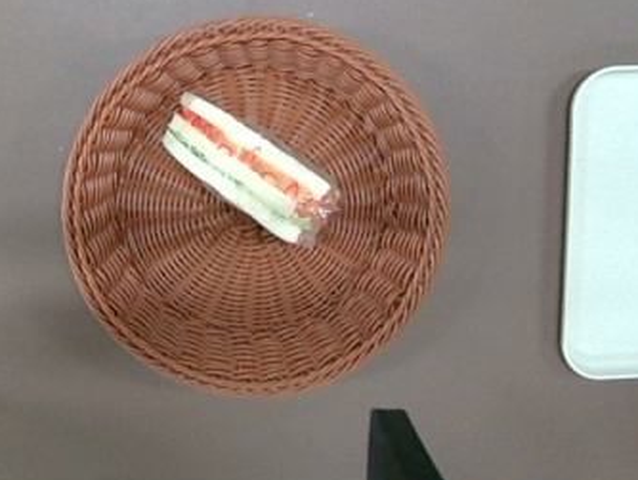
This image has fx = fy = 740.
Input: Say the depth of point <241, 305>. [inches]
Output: It's 24.4 in away.
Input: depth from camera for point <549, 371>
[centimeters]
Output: Roughly 69.0 cm.
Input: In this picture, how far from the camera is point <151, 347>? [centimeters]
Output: Looks like 58.0 cm.
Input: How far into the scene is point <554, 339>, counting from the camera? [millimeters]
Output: Roughly 683 mm from the viewpoint.
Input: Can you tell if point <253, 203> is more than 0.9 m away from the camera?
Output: no
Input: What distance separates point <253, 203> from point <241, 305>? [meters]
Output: About 0.141 m apart.
